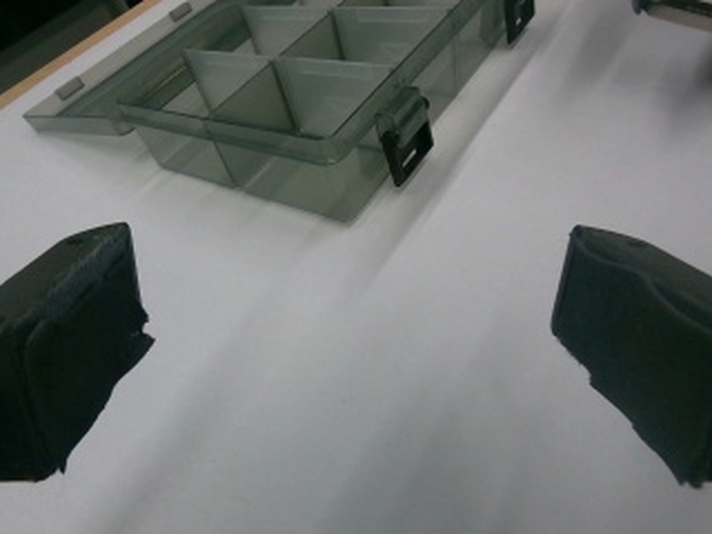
camera depth of pixel (297, 76): 8.4 inches.
can see the box: Yes.
